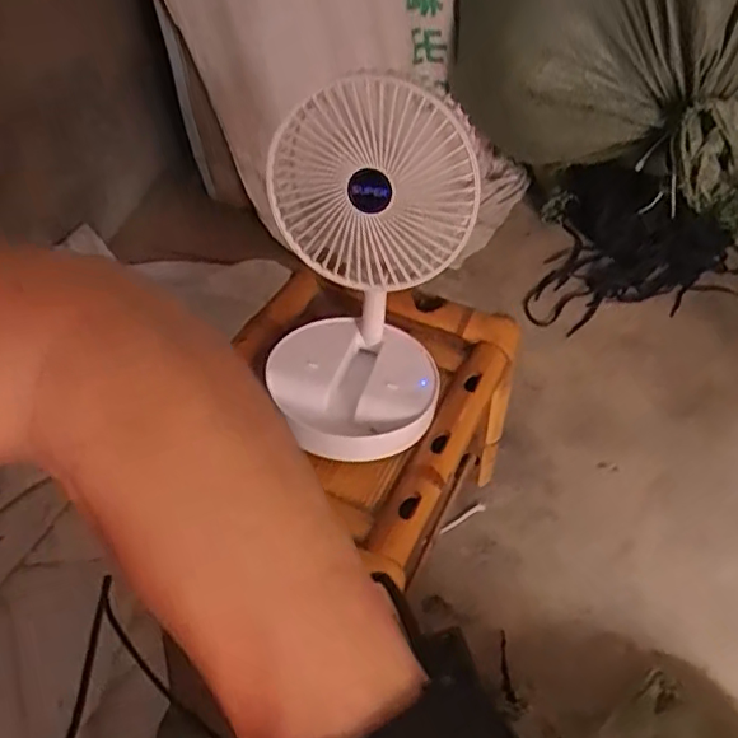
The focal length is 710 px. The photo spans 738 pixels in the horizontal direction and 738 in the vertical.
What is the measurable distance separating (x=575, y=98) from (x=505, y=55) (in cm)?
13.6

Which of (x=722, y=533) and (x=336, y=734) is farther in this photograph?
(x=722, y=533)

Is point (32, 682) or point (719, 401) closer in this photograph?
point (32, 682)

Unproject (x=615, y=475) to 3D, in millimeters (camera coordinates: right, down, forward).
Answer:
(327, 141, 940)

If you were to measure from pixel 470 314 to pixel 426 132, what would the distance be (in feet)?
0.916

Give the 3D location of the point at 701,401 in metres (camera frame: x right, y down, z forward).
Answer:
(0.488, 0.048, 1.037)

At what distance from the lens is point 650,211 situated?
1.168 m

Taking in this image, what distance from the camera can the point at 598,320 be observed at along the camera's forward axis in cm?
115.3

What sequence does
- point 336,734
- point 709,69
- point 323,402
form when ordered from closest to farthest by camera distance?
point 336,734
point 323,402
point 709,69

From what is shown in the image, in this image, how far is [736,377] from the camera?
3.502 ft

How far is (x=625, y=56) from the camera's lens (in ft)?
3.239

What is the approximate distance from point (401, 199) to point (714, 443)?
0.691 m

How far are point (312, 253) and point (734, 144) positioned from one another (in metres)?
0.734

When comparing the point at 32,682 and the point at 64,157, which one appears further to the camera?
the point at 64,157

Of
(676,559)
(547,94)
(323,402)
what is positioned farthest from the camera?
(547,94)

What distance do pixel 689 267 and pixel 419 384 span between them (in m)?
0.782

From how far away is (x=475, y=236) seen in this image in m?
1.313

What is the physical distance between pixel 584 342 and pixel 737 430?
0.252m

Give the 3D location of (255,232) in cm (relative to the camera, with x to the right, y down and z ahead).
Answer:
(-24.5, -29.4, 152.4)

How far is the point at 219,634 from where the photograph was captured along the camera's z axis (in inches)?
7.36

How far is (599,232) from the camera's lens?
4.141 feet

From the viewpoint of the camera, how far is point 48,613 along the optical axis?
0.744 m

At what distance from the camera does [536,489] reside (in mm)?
912
